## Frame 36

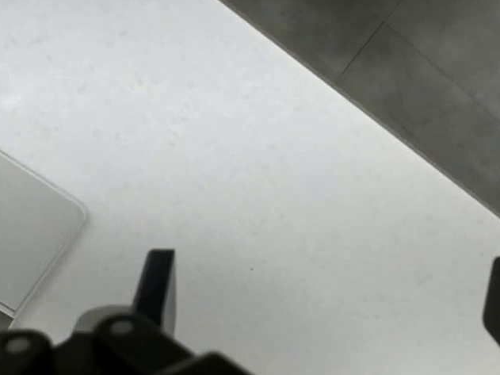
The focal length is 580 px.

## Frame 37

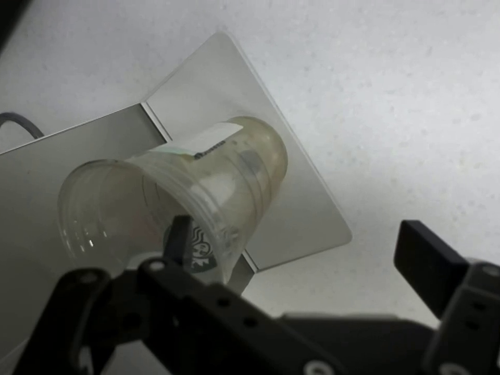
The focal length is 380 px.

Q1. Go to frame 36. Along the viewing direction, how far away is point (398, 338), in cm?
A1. 42.3 centimeters.

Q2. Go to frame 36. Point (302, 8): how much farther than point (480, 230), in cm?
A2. 78.8 centimeters.

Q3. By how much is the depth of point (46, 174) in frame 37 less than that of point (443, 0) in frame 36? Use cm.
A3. 96.7 centimeters.

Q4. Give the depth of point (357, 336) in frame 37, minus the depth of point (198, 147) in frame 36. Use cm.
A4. -27.4 centimeters.

